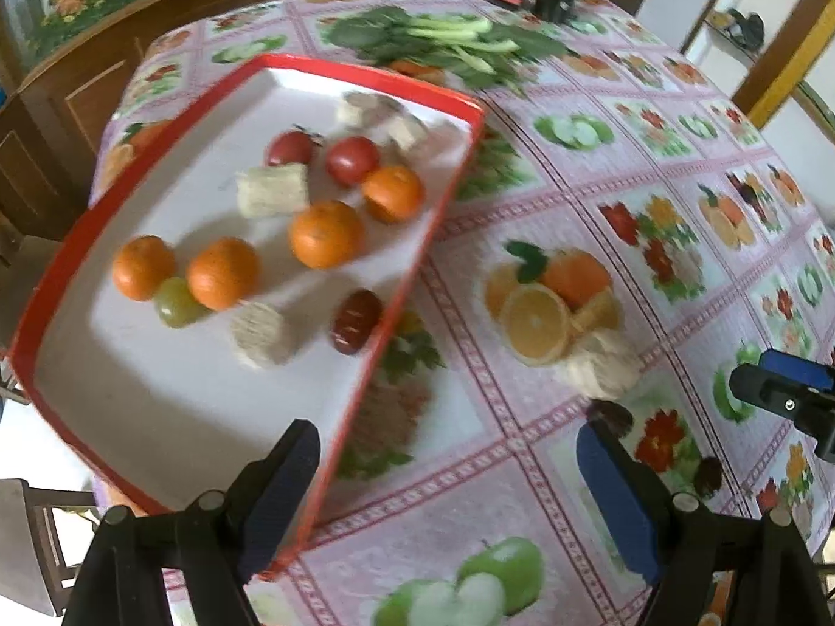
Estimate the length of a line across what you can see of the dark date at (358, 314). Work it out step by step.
Actual size ≈ 3.0 cm
Edge pixels: (338, 350), (371, 291)
Apparent size = √((371 - 338)² + (350 - 291)²) = 68 px
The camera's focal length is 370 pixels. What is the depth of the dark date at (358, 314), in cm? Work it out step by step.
Depth = focal length × actual size / apparent size = 370 × 3.0 / 68 = 16.3 cm
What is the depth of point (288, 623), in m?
0.116
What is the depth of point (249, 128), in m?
0.218
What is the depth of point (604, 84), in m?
0.333
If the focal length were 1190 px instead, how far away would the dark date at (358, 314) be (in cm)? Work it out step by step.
Depth = focal length × actual size / apparent size = 1190 × 3.0 / 68 = 52.5 cm
